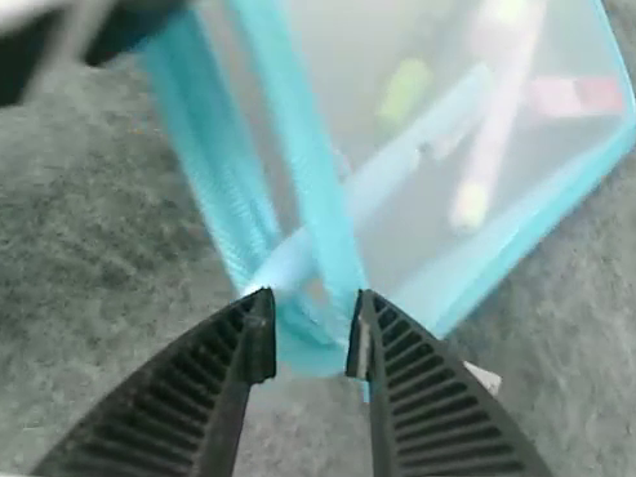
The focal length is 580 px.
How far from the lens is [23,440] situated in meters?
0.205

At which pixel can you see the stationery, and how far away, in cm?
(490,120), 23.8 cm

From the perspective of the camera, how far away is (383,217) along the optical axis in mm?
225

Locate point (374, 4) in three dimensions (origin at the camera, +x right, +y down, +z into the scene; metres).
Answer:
(0.023, -0.093, 0.228)

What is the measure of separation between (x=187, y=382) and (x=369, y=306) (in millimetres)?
45

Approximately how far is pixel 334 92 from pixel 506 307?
114 mm

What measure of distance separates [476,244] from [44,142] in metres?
0.168

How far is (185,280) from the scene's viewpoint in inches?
8.61

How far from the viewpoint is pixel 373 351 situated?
114 mm

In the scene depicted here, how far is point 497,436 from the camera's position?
0.089m

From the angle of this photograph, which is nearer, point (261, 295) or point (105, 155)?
point (261, 295)

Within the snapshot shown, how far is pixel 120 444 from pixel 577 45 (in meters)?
0.254

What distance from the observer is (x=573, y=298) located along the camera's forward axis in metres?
0.251

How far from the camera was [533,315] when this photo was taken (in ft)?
0.808

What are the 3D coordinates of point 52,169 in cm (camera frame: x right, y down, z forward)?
(-9.7, -2.5, 21.3)

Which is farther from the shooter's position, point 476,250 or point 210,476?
point 476,250

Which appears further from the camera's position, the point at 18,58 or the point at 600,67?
the point at 600,67

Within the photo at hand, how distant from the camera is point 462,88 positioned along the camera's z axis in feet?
0.770
